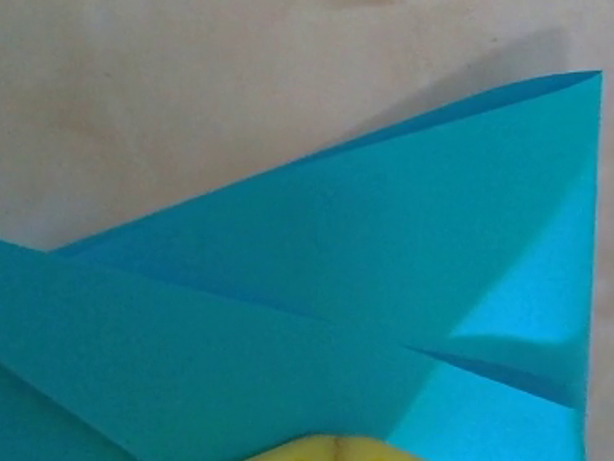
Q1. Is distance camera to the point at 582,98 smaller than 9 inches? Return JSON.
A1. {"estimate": true}

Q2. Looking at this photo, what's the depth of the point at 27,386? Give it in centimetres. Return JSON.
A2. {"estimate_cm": 6.7}

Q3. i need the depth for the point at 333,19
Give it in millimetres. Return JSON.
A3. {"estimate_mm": 77}

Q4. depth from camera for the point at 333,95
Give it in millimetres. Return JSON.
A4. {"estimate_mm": 79}

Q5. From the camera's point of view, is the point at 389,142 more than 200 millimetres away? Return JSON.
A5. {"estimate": false}

